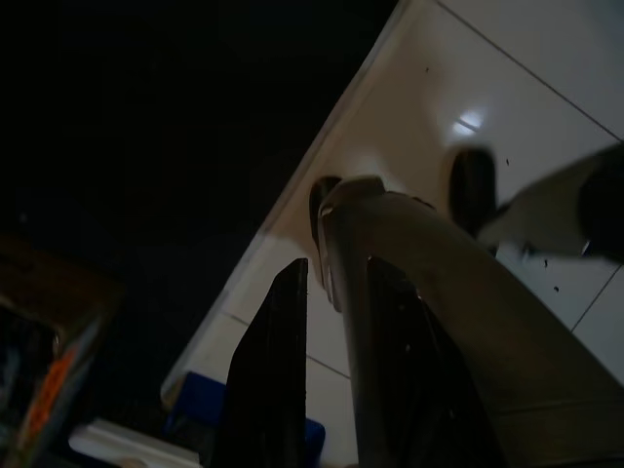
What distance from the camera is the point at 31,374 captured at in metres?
0.54

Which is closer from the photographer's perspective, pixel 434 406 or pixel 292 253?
pixel 434 406

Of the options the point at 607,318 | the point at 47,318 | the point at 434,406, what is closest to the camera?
the point at 434,406

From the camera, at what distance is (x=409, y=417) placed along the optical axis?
7.4 cm

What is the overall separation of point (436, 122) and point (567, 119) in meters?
0.23

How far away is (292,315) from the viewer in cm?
8.5

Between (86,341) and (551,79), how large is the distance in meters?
0.83

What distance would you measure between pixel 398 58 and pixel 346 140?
149 millimetres

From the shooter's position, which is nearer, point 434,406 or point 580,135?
point 434,406

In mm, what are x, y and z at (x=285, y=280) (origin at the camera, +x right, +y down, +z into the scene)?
(-8, 11, 97)

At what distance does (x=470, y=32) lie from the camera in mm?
620

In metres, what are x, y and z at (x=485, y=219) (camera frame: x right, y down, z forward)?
(0.278, -0.023, 0.658)

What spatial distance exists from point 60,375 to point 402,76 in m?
0.66

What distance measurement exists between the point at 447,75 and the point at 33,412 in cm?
78.0

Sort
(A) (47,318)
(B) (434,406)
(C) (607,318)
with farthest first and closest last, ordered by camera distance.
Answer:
1. (C) (607,318)
2. (A) (47,318)
3. (B) (434,406)

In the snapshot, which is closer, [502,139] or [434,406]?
[434,406]

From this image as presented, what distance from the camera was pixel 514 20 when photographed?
62.0 cm

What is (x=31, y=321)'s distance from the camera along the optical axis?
0.51 metres

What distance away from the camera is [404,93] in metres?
0.62

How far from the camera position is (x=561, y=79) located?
64.4 cm

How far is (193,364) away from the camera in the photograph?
2.247 ft

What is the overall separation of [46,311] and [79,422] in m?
0.28

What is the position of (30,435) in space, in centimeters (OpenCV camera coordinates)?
(-39.8, 28.1, 55.0)
